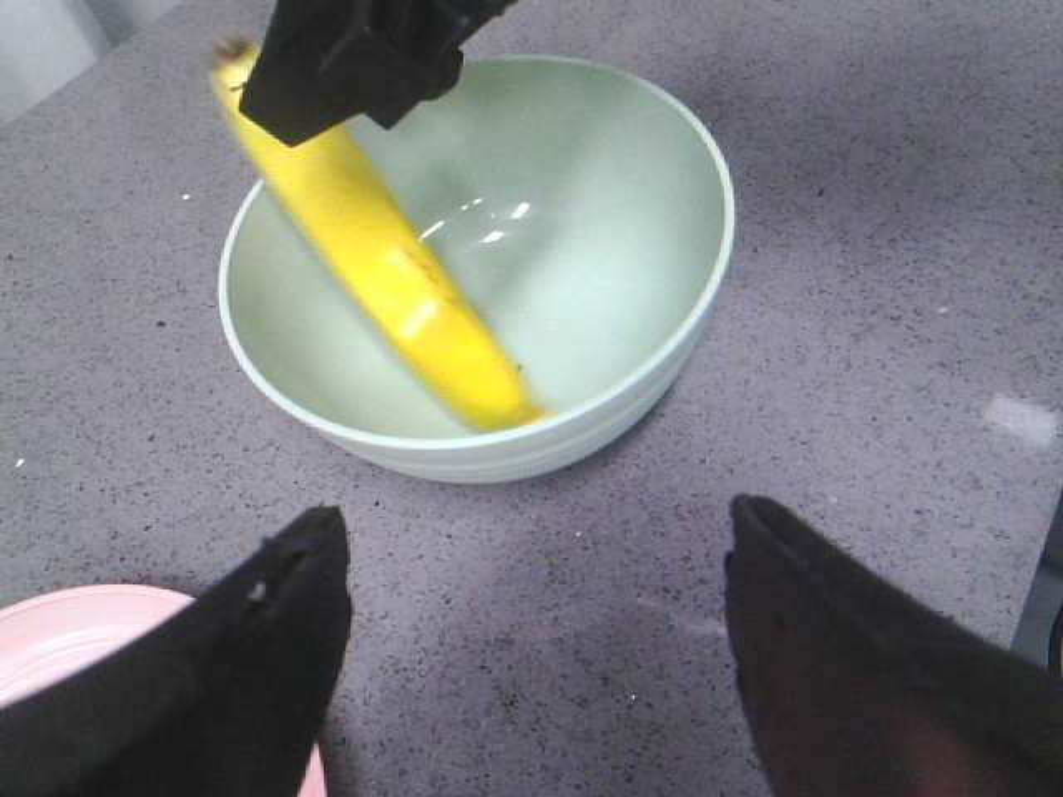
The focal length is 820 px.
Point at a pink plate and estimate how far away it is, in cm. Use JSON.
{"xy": [57, 631], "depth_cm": 31.7}
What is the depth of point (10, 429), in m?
0.39
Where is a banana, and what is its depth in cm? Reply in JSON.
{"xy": [323, 181], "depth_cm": 31.5}
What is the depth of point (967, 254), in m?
0.40
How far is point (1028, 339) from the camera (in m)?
0.37
